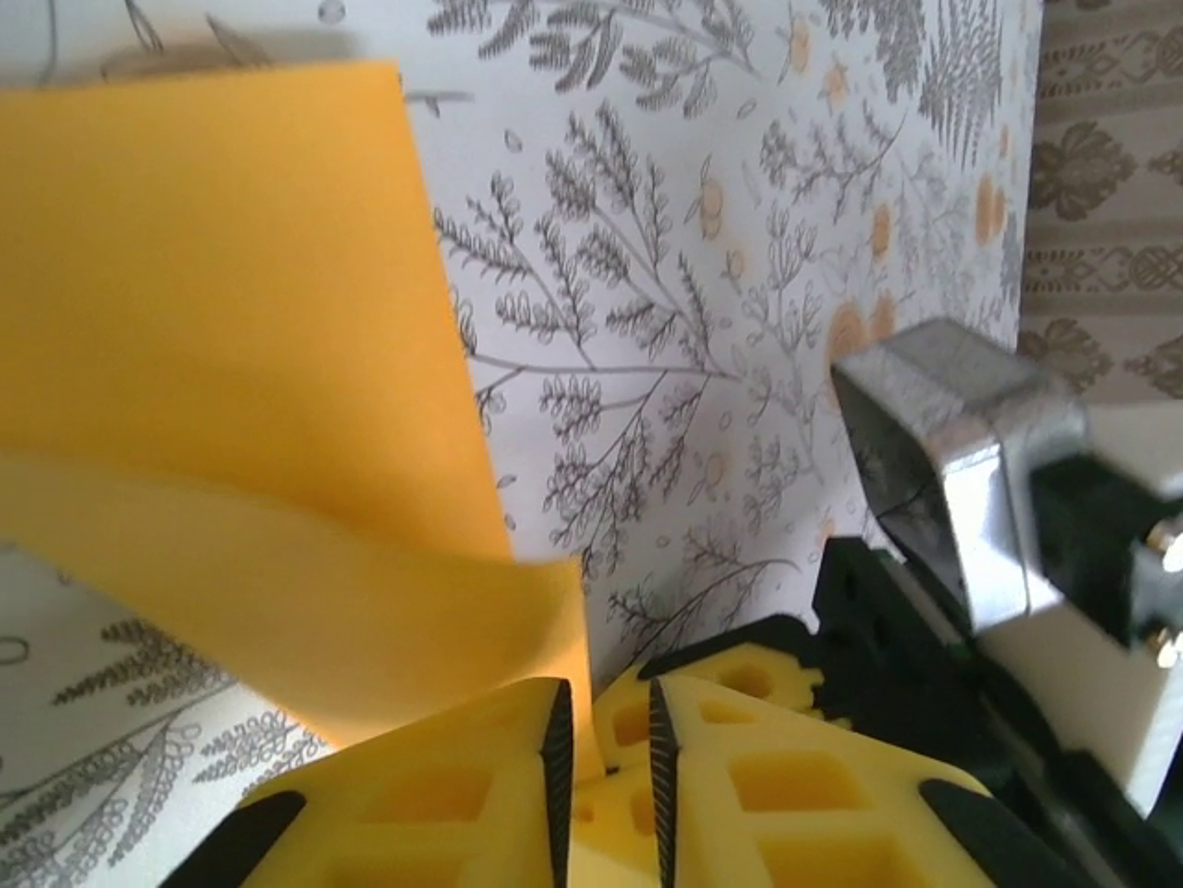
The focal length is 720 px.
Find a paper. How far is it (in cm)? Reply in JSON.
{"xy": [206, 315], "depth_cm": 8.7}
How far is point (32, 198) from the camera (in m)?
0.073
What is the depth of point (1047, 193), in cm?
53.3
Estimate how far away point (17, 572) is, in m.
0.077
